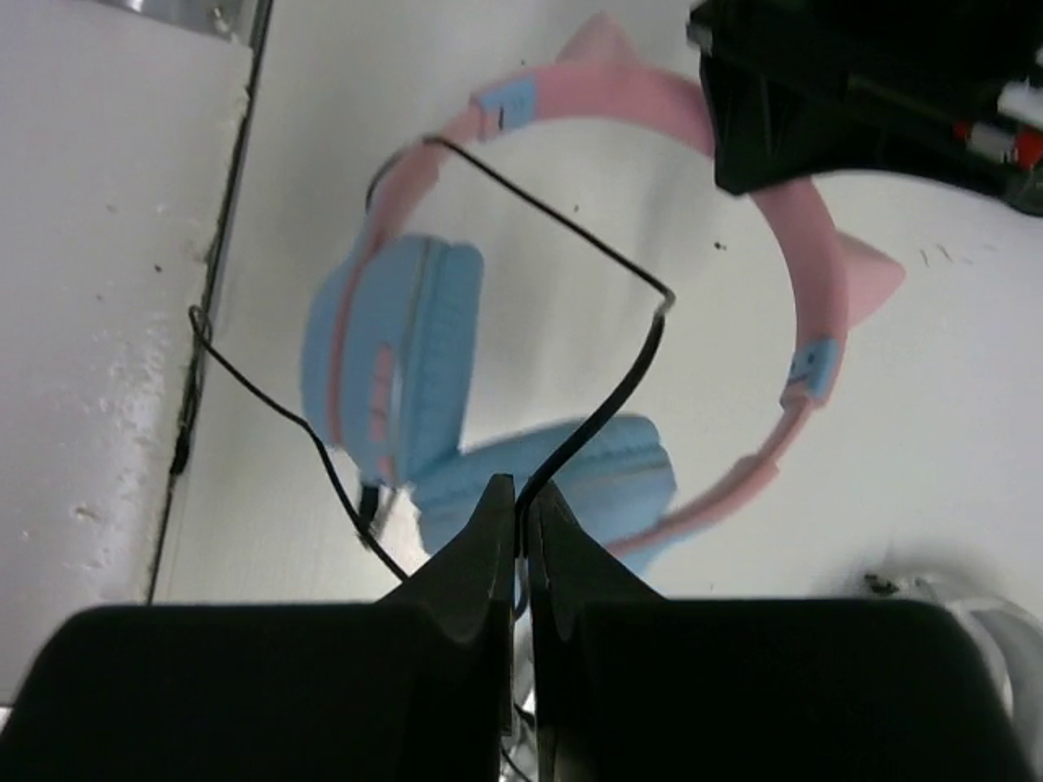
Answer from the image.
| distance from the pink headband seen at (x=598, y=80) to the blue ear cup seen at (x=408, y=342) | 0.134 metres |
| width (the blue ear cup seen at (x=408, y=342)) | 0.058 metres |
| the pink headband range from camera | 0.250 metres |
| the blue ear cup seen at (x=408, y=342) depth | 0.201 metres |
